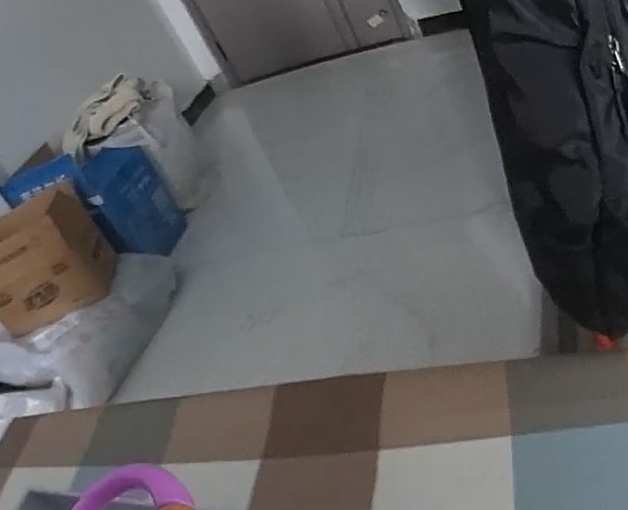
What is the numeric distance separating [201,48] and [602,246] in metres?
2.386

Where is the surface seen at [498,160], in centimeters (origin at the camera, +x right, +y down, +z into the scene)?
(43.4, -23.8, 129.0)

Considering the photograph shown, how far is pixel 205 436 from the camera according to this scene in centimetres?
30.5

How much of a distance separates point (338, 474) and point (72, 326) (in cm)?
97.5

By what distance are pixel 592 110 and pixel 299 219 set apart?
1.062 metres

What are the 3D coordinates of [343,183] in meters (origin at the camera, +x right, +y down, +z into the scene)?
(0.077, -0.182, 1.444)

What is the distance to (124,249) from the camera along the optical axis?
51.67 inches

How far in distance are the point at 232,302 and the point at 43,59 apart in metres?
1.039

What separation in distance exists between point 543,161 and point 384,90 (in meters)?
1.596

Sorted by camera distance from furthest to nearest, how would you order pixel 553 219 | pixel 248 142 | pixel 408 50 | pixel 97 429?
pixel 408 50 > pixel 248 142 > pixel 553 219 > pixel 97 429

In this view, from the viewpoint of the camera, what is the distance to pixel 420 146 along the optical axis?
1471mm

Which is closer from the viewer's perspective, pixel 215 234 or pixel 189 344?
pixel 189 344

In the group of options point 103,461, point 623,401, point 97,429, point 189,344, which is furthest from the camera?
point 189,344

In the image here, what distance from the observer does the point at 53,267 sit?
1076mm

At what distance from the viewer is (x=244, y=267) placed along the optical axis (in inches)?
50.45

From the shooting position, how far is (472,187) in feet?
4.038

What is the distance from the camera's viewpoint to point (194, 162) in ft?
5.428

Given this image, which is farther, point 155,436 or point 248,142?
point 248,142

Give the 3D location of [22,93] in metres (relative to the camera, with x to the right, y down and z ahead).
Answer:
(-0.788, -0.511, 1.454)

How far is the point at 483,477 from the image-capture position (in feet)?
0.745

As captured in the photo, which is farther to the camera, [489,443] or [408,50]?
[408,50]

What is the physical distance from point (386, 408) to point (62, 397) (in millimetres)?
990

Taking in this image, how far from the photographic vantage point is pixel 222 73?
255.8cm
